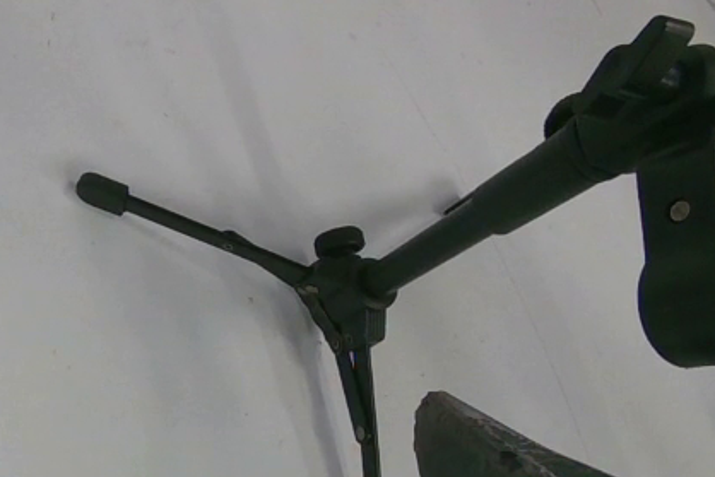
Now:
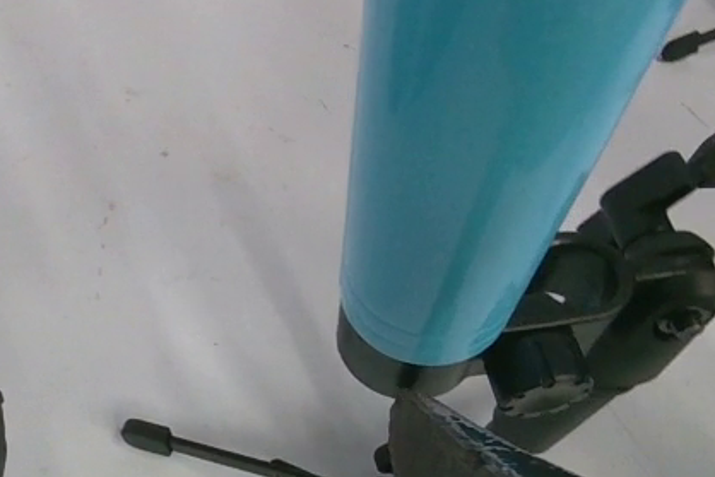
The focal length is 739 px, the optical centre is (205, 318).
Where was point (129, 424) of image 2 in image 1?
[85, 178]
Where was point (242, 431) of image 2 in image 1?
[186, 203]
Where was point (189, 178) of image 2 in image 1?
out of view
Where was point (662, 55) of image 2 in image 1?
out of view
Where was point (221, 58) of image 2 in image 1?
out of view
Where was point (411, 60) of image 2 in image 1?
out of view
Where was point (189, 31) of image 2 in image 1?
out of view
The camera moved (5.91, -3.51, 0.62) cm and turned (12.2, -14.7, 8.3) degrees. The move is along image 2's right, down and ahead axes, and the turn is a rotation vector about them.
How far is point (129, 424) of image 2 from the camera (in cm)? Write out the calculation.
In image 1: (85, 178)
Lens distortion: small
Without the rotation = (85, 178) rotated by (-12.2, 14.7, -8.3) degrees = (269, 343)
Disparity in x = 269 - 129 = 140 px
Pixels from centre = 269 - 205 = 64 px
Depth = (focal length × move right - pixels from centre × move ahead) / disparity = (739 × 5.91 - 64 × 0.62) / 140 = (4367.49 - 39.68) / 140 = 4327.81 / 140 = 30.9 cm
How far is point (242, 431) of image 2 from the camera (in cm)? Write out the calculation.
In image 1: (186, 203)
Lens distortion: small
Without the rotation = (186, 203) rotated by (-12.2, 14.7, -8.3) degrees = (373, 351)
Disparity in x = 373 - 242 = 131 px
Pixels from centre = 373 - 205 = 168 px
Depth = (focal length × move right - pixels from centre × move ahead) / disparity = (739 × 5.91 - 168 × 0.62) / 131 = (4367.49 - 104.16) / 131 = 4263.33 / 131 = 32.5 cm
